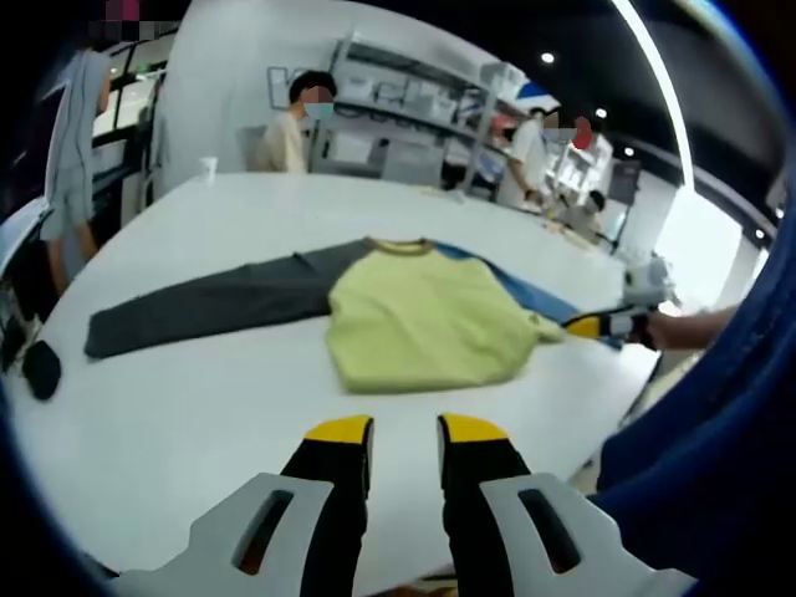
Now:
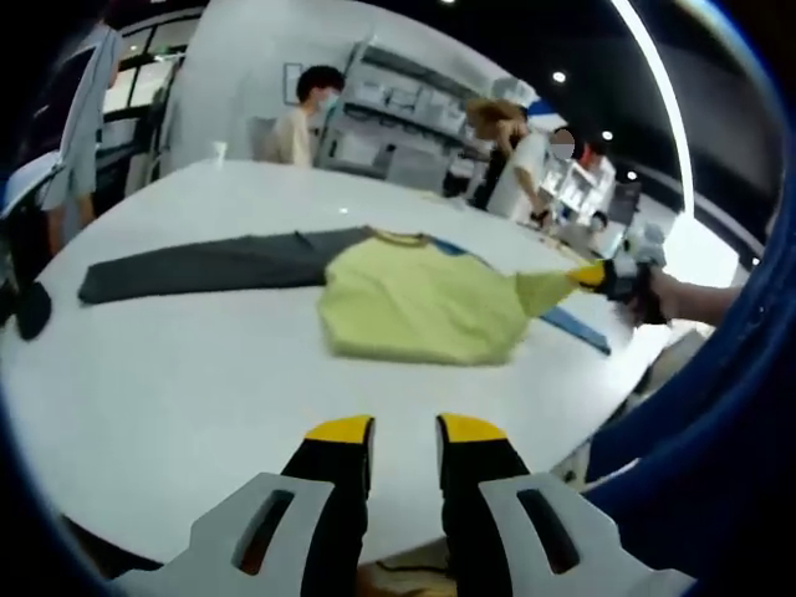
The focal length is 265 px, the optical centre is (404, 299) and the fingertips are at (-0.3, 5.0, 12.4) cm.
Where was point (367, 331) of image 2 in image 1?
[377, 362]
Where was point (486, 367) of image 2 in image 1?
[499, 384]
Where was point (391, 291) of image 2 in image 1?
[397, 313]
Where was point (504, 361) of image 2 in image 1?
[517, 376]
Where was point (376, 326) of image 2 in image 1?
[385, 356]
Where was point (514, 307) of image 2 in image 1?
[524, 320]
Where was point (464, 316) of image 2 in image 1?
[474, 334]
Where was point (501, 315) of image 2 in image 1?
[513, 330]
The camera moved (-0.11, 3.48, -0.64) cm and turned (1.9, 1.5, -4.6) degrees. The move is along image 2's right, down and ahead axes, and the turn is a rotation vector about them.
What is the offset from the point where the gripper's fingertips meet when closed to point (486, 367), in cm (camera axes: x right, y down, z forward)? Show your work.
Same point in image 1: (499, 384)
Lens distortion: too large to triangulate
Depth ≈ 26.3 cm
Right of the camera ≈ 8.7 cm
Down from the camera ≈ 7.2 cm
Offset = (right, down, depth) - fingertips = (8.7, 7.2, 26.3) - (-0.3, 5.0, 12.4) = (9.0, 2.2, 13.9) cm
Between the fingers? no
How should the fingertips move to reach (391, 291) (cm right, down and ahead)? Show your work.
Same point in image 1: (397, 313)
Lens distortion: small
Without the rotation = (397, 313) rotated by (-1.9, -1.5, 4.6) degrees = (389, 321)
Parallax in y = 321 - 291 = 30 px
Pixels from centre = 321 - 299 = 22 px
Depth = (focal length · move down - pixels from centre · move ahead) / parallax = (265 · 3.48 - 22 · (-0.64)) / 30 = (922.2 - (-14.08)) / 30 = 936.28 / 30 = 31.2 cm
Right of the camera = (x - centre x) · depth / focal length = (391 - 404) · 31.2 / 265 = -1.5 cm
Down from the camera = (y - centre y) · depth / focal length = (291 - 299) · 31.2 / 265 = -0.9 cm
Offset = (right, down, depth) - fingertips = (-1.5, -0.9, 31.2) - (-0.3, 5.0, 12.4) = (-1.2, -5.9, 18.8) cm
Between the fingers? no
